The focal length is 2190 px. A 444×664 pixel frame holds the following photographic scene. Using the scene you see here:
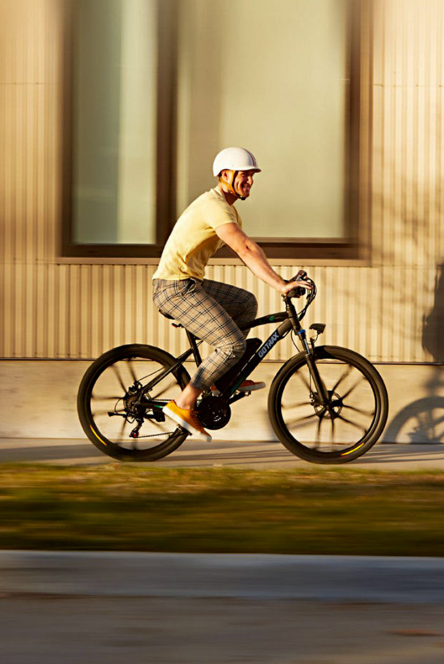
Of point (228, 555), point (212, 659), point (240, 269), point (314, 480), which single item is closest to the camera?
point (212, 659)

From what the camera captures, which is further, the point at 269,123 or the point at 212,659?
the point at 269,123

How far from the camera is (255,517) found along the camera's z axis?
10.7m

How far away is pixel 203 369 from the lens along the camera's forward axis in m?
13.5

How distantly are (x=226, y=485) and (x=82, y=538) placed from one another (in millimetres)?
2849

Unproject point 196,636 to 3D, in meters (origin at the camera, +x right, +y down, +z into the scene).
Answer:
(-0.09, 1.05, 7.51)

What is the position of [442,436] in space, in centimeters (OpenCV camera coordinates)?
(164, 78, 1630)

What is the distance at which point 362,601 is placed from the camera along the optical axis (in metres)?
8.16

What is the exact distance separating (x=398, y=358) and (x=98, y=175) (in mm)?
2785

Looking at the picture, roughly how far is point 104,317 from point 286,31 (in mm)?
2594

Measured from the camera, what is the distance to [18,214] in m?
16.8

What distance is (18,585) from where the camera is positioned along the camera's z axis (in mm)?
8453

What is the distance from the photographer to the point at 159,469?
44.9 ft

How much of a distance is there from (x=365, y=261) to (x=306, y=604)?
8.40 m

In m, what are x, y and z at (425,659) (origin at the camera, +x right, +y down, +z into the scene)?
(0.67, 1.07, 7.18)

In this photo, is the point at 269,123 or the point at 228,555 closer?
the point at 228,555

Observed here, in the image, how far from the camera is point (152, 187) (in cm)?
1706

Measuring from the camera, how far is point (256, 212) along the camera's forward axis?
16937 mm

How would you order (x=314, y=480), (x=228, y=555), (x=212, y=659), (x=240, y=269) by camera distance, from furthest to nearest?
(x=240, y=269) > (x=314, y=480) > (x=228, y=555) > (x=212, y=659)

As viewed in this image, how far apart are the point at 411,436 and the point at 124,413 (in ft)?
9.48

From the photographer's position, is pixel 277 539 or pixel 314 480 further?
pixel 314 480

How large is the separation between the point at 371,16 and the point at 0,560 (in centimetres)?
857

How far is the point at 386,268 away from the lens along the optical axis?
16.3 m
